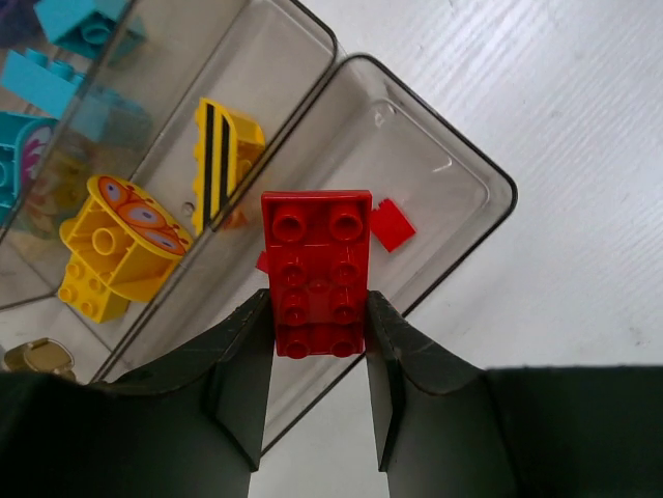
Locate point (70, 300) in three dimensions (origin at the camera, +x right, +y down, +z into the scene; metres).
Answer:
(-0.145, 0.025, 0.222)

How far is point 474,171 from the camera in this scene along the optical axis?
18.4 centimetres

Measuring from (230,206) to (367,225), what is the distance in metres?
0.08

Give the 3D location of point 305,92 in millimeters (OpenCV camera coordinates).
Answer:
(-14, -79, 198)

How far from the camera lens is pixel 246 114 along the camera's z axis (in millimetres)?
205

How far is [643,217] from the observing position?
170 mm

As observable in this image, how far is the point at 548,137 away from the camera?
0.17m

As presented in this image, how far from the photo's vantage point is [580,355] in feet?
0.61

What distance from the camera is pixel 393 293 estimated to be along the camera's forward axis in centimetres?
20.2

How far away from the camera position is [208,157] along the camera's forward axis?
181 millimetres

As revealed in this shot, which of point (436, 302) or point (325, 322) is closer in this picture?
point (325, 322)

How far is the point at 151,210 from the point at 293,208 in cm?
12.3

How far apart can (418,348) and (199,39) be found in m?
0.19

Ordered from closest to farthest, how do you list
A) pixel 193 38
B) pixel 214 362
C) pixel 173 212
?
pixel 214 362
pixel 193 38
pixel 173 212

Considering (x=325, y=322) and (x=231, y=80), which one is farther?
(x=231, y=80)

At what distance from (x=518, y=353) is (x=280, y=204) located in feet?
0.46

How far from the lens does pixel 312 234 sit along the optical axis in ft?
0.41

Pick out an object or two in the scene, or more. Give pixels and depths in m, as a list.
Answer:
- tray [456, 171]: 0.186 m
- yellow bricks [114, 244]: 0.188 m
- flat red brick [316, 272]: 0.130 m
